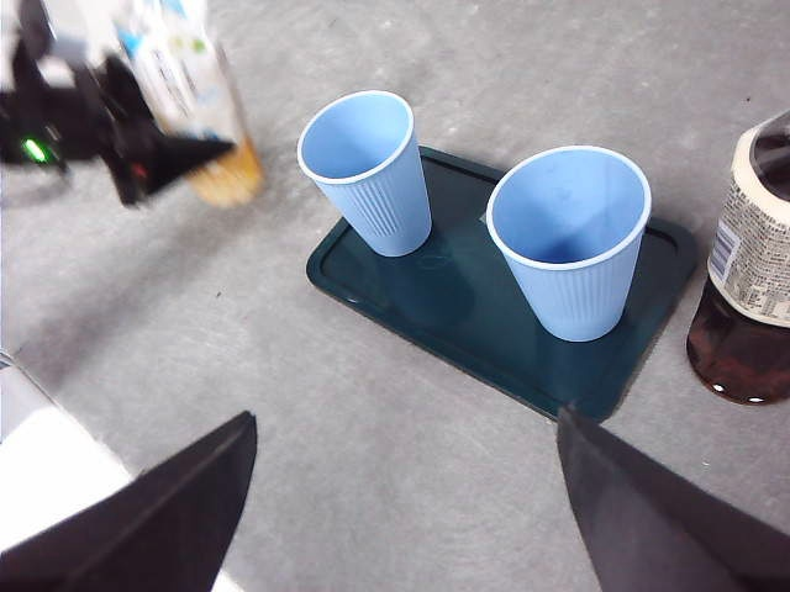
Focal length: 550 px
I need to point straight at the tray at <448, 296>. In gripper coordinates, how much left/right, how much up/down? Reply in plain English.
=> The sideways and vertical offset from the gripper's axis to the tray at <448, 296> is 3.2cm right and 8.0cm down.
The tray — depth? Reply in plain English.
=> From where the picture was taken, the tray is about 41.7cm away.
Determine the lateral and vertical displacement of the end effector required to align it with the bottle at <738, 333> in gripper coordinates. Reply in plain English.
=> The alignment correction needed for the bottle at <738, 333> in the gripper's own frame is 15.6cm right and 4.0cm down.
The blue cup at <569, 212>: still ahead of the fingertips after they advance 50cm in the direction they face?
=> Nope.
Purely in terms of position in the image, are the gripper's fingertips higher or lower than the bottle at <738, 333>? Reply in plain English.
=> The gripper's fingertips are lower in the image.
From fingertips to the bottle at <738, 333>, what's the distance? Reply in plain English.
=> The straight-line distance between the gripper tips and the bottle at <738, 333> is 20.9cm.
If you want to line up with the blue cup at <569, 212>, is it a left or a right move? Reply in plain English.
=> With the gripper as reference, the blue cup at <569, 212> sits to the right.
